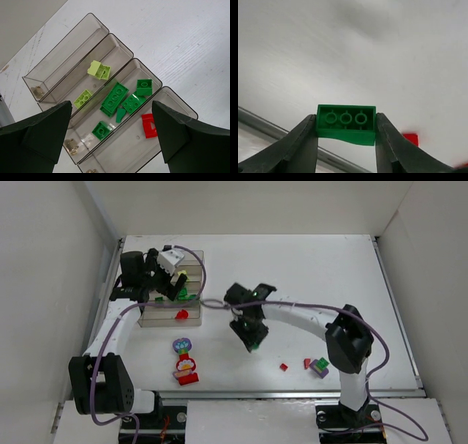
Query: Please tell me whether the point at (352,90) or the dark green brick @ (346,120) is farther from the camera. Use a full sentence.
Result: When the point at (352,90) and the dark green brick @ (346,120) are compared by camera distance, the farther is the point at (352,90).
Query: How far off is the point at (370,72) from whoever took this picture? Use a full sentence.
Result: The point at (370,72) appears at a camera distance of 20.6 centimetres.
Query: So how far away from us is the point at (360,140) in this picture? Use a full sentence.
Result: The depth at the point at (360,140) is 14.4 centimetres.
